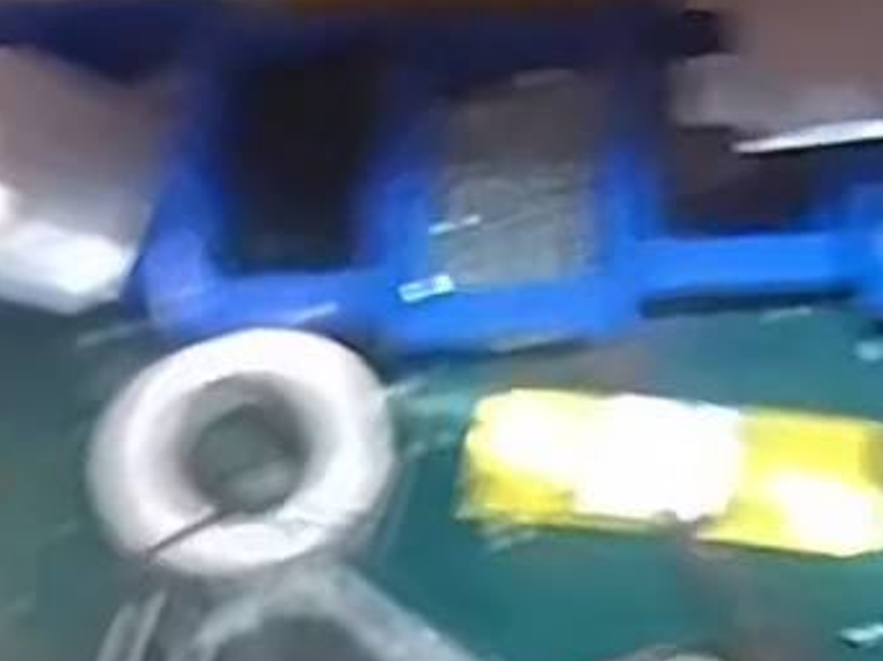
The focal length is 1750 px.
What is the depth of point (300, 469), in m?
0.788
